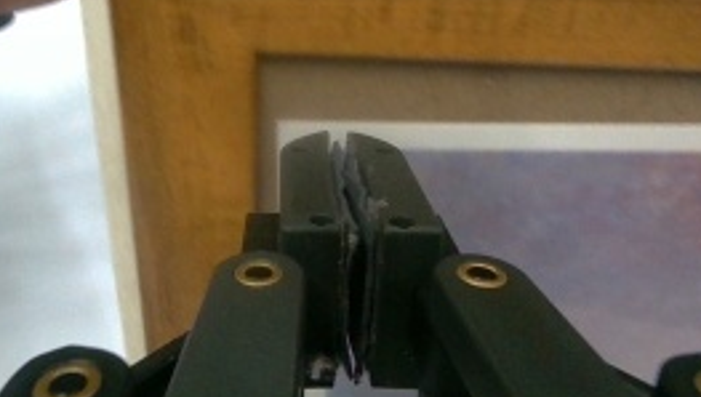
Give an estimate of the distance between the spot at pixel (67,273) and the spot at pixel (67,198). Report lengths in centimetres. 4.4 cm.
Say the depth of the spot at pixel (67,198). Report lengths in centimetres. 27.4 cm.
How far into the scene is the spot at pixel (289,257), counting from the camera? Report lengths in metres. 0.078 m.
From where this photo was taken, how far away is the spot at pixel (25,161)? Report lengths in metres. 0.285 m.
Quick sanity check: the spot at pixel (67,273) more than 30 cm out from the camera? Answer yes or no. No.
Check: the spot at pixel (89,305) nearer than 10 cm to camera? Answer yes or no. No.
